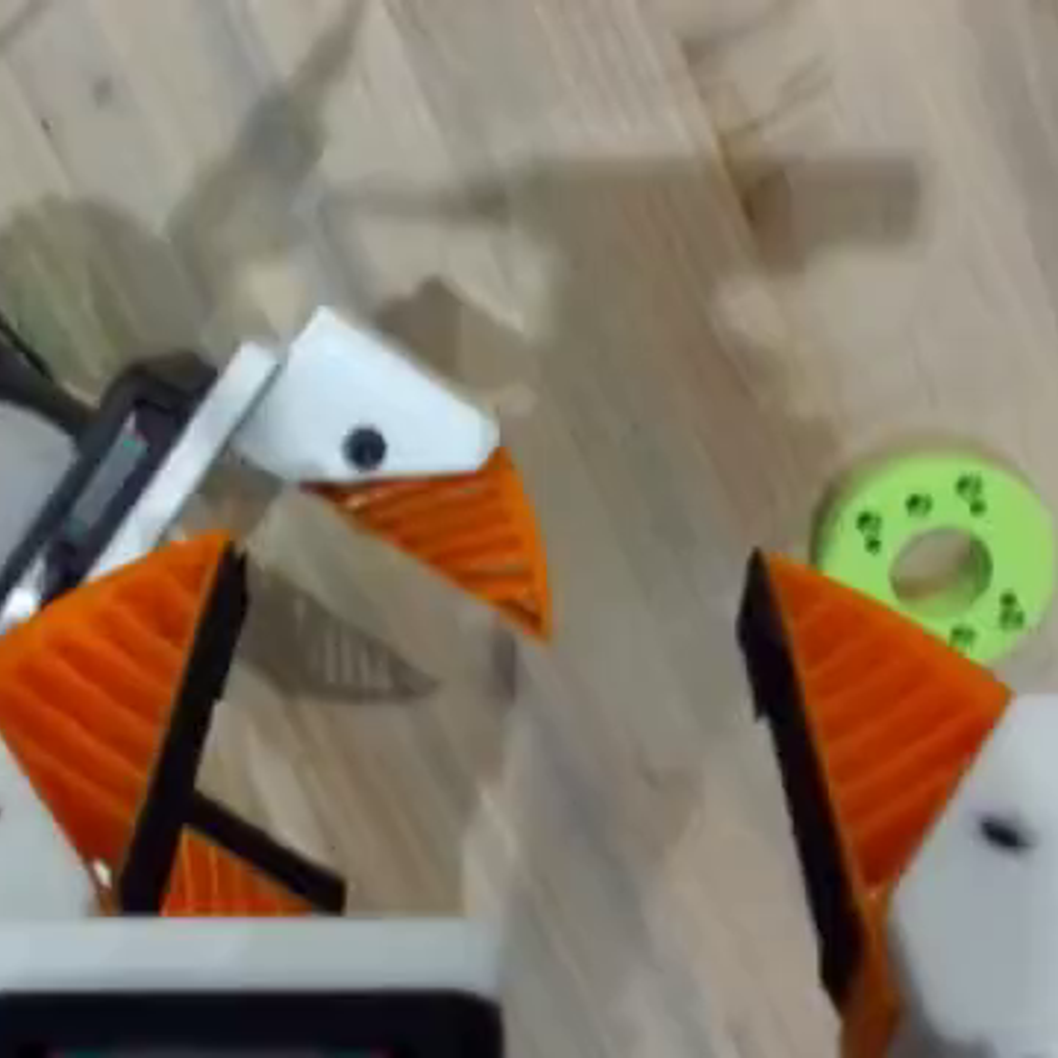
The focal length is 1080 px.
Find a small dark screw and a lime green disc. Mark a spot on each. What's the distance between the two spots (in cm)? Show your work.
Small dark screw: pixel (362, 442), depth ≈ 25.6 cm
Lime green disc: pixel (936, 501), depth ≈ 40.3 cm
Difference across the image ≈ 19.8 cm
Depth difference = 40.3 − 25.6 = 14.7 cm
Straight-line distance = √(difference across the image² + depth difference²) = √(19.8² + 14.7²) = 24.7 cm
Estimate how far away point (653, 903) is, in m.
0.479
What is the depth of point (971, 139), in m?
0.388
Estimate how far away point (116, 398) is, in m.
0.234
